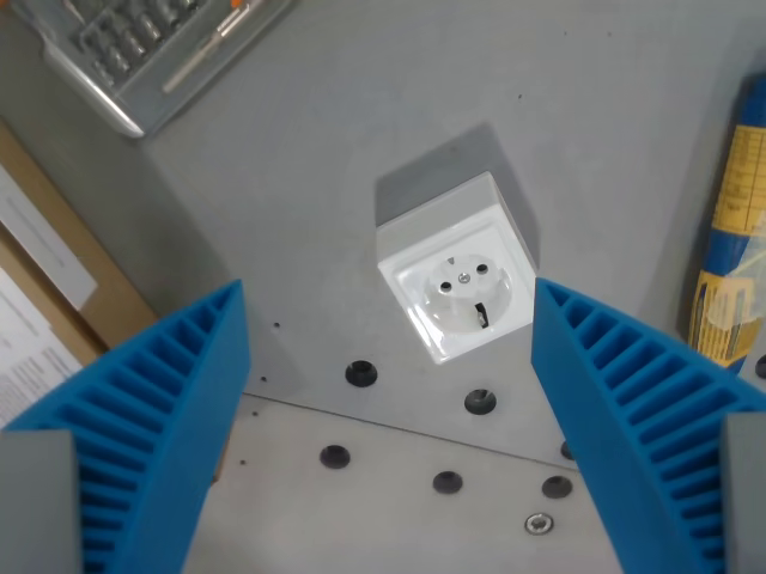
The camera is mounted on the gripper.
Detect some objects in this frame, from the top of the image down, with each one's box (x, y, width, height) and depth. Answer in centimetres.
blue and yellow tube: [689, 80, 77, 292], 34.8 cm
cardboard box: [0, 120, 157, 228], 33.4 cm
white power socket: [377, 172, 158, 192], 33.5 cm
cardboard box: [0, 227, 105, 201], 33.1 cm

